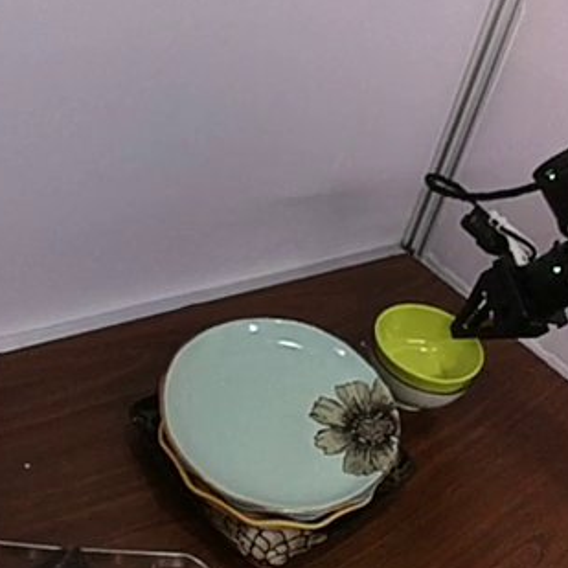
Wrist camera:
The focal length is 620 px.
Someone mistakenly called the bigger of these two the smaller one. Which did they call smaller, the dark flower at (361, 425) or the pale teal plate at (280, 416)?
the pale teal plate
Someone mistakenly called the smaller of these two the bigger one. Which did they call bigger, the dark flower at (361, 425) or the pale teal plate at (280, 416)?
the dark flower
